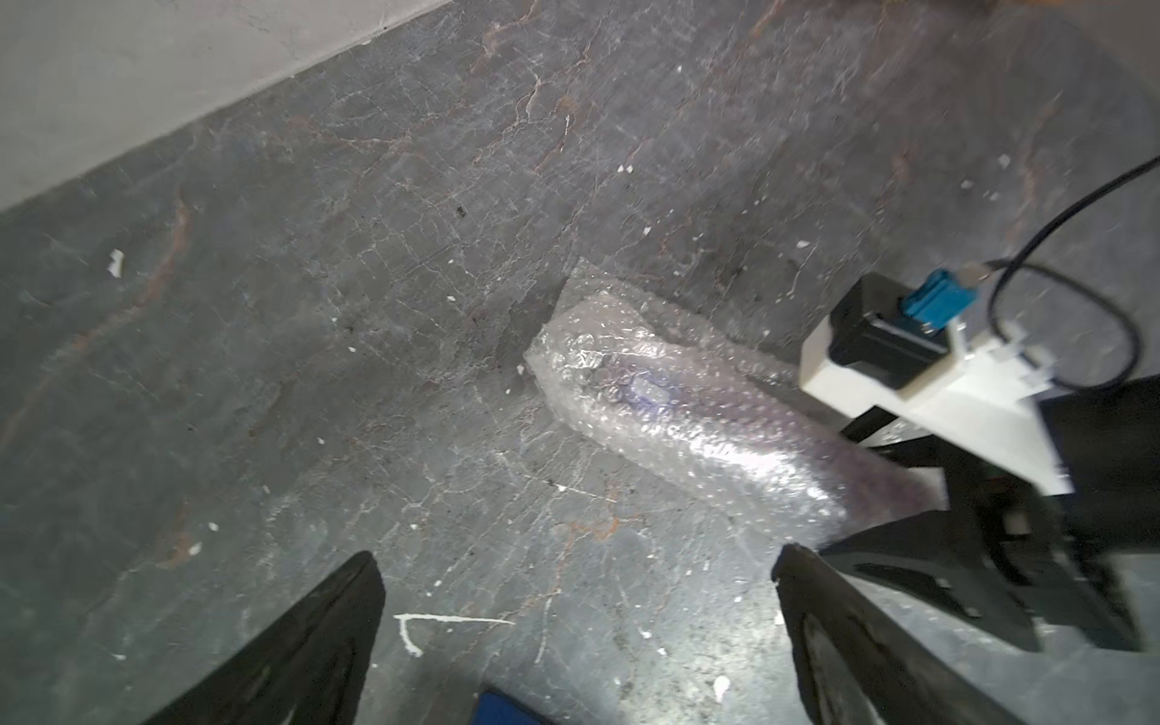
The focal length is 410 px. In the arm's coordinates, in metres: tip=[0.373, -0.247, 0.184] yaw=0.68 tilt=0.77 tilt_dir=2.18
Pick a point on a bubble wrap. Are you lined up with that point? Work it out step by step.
Bubble wrap: pixel (642, 376)
Where the gripper would land, going straight down: (559, 518)
Offset right in the image ≈ 0.044 m
Offset up in the image ≈ 0.074 m
Image right, in the arm's axes = (cos(yaw), sin(yaw)) = (cos(0.68), sin(0.68)) = (0.778, 0.629)
Image up, in the arm's axes = (-sin(yaw), cos(yaw)) = (-0.629, 0.778)
Move = offset right × image right + offset up × image up = 0.044 × (0.778, 0.629) + 0.074 × (-0.629, 0.778) = (-0.012, 0.085) m
Target = tip + move = (0.373, -0.247) + (-0.012, 0.085) = (0.361, -0.162) m
Length of the move = √((-0.012)² + 0.085²) = 0.086 m
Lined up (within 0.02 m)? 0.086 ≥ 0.02, so no
